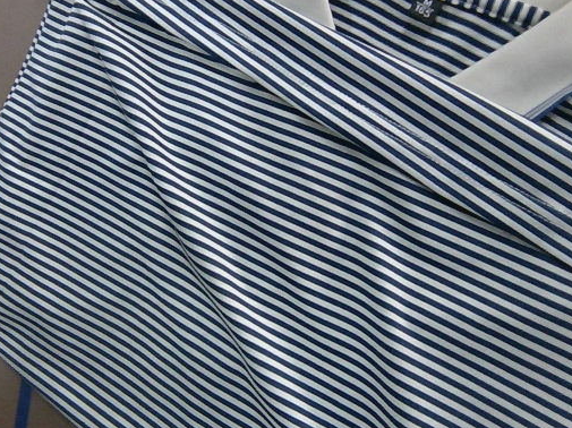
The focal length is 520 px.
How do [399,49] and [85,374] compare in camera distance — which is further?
[85,374]

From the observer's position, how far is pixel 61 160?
356 mm

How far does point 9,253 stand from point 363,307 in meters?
0.248

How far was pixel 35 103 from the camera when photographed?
35.8 cm

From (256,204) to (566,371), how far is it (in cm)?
18.5

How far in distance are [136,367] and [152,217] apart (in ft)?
0.319

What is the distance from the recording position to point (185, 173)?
32.7 centimetres

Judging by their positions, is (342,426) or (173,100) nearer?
(342,426)

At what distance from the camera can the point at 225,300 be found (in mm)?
311

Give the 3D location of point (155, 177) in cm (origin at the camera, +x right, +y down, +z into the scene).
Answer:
(-8.3, -2.3, 32.8)

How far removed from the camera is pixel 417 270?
0.290m

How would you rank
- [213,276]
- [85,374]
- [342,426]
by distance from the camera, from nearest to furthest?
[342,426] < [213,276] < [85,374]

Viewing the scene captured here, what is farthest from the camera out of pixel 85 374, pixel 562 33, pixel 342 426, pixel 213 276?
pixel 85 374

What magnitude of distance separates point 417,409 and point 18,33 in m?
0.357

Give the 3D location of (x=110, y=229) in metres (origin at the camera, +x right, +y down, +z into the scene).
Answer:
(-0.117, 0.010, 0.344)

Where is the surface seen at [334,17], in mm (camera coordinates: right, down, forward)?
(28, -114, 305)

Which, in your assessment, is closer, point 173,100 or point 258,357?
point 258,357

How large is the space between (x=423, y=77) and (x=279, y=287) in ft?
0.464

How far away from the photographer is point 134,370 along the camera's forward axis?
0.335 meters

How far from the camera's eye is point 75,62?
352 millimetres

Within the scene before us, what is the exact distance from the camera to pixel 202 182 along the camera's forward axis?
326 millimetres

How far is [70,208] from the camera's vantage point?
353mm

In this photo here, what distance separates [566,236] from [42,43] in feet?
1.141
